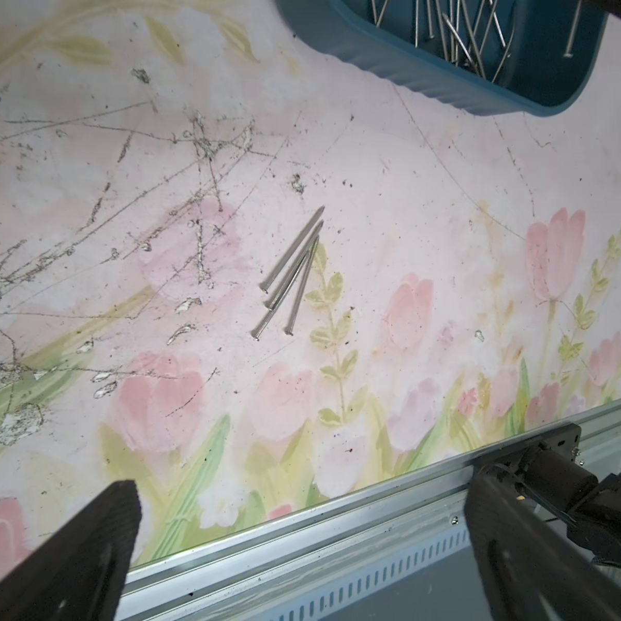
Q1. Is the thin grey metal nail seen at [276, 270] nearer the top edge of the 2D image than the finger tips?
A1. Yes.

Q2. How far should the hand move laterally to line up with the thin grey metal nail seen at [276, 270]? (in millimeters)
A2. Left: 19 mm.

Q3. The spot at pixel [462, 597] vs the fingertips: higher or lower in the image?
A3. Lower.

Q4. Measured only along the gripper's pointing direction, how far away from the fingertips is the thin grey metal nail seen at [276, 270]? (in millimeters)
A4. 179 mm.

